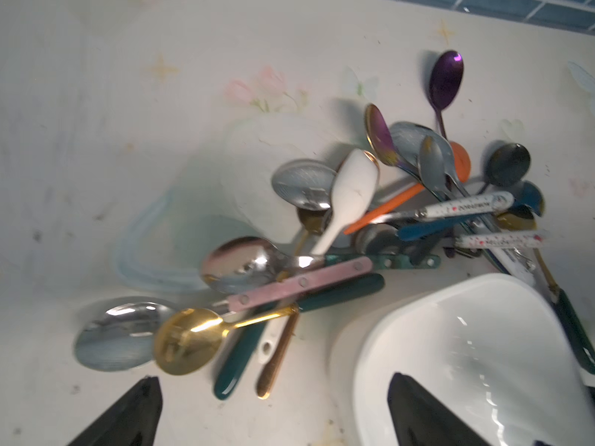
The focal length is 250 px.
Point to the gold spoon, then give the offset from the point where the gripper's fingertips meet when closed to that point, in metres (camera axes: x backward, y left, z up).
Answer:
[187, 339], offset (-0.061, 0.063, -0.017)

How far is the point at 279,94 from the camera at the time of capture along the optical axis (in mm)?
243

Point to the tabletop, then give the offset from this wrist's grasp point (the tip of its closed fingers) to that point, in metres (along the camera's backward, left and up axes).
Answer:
(22,193), offset (-0.074, 0.193, 0.074)

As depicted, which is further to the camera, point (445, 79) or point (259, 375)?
point (445, 79)

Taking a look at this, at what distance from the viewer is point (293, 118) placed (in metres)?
0.241

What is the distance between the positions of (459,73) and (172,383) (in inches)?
15.02

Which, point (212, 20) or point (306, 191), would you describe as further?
point (212, 20)

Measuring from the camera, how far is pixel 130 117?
200 mm

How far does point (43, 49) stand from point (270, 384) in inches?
12.31

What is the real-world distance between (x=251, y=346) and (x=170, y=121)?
0.185 metres

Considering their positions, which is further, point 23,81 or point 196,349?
point 23,81

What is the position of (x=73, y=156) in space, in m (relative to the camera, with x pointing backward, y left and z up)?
(-0.182, 0.174, 0.048)

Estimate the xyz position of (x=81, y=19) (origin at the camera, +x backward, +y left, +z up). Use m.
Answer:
(-0.207, 0.188, 0.166)

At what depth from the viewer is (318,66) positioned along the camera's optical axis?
10.33 inches

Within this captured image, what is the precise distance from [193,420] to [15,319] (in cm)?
13.7

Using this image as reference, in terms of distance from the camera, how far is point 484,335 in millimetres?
240

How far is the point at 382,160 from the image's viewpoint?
0.232 m

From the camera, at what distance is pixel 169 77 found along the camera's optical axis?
0.216 metres

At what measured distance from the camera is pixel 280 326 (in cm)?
19.8

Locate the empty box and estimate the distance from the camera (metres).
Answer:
(466, 348), 0.238 metres
